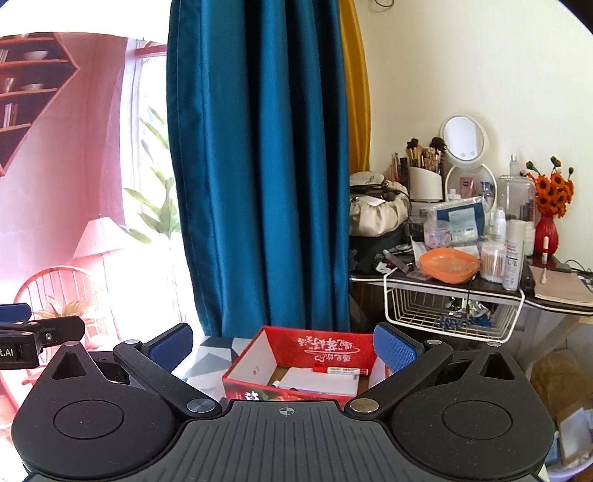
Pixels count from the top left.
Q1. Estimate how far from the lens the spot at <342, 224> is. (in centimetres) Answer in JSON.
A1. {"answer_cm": 65.8}

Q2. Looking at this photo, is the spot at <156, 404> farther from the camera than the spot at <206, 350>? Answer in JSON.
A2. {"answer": false}

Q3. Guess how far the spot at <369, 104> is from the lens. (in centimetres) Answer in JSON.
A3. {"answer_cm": 93.8}

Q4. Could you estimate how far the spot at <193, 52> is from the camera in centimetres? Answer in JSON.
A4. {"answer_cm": 50.7}

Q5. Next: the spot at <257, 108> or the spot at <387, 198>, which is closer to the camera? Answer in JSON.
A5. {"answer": "spot at <257, 108>"}

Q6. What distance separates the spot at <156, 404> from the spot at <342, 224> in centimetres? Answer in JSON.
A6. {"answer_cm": 63.9}

